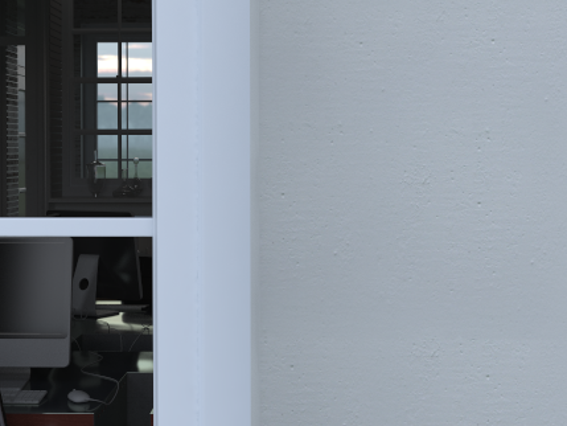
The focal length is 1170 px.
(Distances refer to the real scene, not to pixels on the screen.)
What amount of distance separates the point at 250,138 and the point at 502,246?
0.43m

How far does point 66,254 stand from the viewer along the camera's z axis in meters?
3.78

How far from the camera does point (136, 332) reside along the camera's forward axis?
4906 millimetres

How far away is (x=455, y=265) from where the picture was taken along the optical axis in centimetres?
152

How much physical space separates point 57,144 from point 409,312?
5.94 metres

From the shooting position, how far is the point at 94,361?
424 cm

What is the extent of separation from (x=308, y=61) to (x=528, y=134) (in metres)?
0.30

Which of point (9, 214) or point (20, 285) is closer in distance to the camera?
point (20, 285)

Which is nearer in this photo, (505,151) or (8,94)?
(505,151)

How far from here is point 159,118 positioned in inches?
55.1

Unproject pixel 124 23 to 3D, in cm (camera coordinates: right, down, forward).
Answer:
(-100, -120, 734)

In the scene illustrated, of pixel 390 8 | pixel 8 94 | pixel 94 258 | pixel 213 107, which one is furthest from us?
pixel 8 94

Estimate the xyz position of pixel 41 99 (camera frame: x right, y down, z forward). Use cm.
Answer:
(-146, -68, 700)

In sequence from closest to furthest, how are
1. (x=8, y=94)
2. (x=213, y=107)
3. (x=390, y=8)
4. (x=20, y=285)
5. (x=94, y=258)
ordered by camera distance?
(x=213, y=107), (x=390, y=8), (x=20, y=285), (x=94, y=258), (x=8, y=94)

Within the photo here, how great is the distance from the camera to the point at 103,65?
7.35 metres

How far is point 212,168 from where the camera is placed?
4.55ft

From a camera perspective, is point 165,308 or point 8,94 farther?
point 8,94

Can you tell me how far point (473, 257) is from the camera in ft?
4.99

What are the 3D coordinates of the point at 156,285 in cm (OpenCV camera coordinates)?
(-15, 9, 142)

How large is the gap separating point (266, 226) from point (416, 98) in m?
0.26

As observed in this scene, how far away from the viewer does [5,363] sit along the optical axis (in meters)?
3.74

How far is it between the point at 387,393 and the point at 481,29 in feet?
1.59

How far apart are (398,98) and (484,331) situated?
1.05ft
